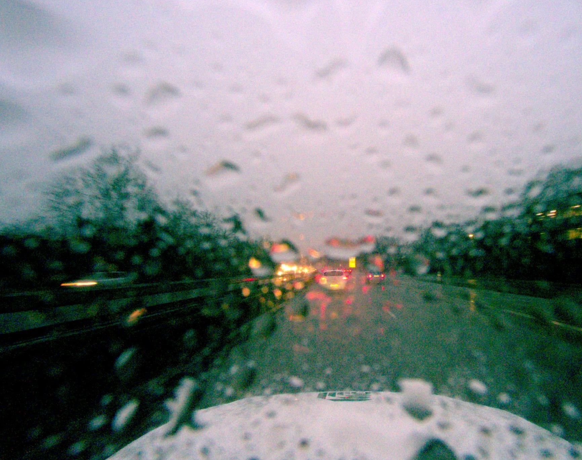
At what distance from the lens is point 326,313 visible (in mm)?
18494

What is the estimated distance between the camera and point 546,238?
94.5 feet

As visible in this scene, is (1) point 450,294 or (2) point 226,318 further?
(1) point 450,294

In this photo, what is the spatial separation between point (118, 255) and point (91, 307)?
125 feet

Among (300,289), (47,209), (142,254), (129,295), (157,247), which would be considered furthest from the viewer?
(157,247)

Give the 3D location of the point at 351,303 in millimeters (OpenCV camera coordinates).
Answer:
(3588, 4272, 18502)

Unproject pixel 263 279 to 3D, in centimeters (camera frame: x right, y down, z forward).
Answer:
(-124, 237, 1560)

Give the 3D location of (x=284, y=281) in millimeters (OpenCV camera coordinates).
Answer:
(-343, 3265, 20885)

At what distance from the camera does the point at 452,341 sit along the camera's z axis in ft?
19.6

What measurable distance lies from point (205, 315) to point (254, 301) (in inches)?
214

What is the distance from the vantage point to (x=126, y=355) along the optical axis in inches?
231

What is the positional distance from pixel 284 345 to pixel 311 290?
41.1ft

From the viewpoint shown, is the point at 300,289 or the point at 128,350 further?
the point at 300,289

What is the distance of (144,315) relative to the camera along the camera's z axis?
6.40 m

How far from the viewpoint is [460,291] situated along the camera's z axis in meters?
23.2

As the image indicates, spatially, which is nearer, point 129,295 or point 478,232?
point 129,295

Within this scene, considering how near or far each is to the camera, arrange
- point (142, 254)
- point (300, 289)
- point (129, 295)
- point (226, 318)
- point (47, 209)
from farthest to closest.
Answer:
point (142, 254), point (47, 209), point (300, 289), point (226, 318), point (129, 295)

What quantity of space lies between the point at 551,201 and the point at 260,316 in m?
31.6

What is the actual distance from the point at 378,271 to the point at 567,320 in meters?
22.4

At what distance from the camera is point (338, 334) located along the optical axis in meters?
7.34

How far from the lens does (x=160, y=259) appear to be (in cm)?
4762

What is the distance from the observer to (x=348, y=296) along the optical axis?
730 inches

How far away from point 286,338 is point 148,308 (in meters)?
2.82
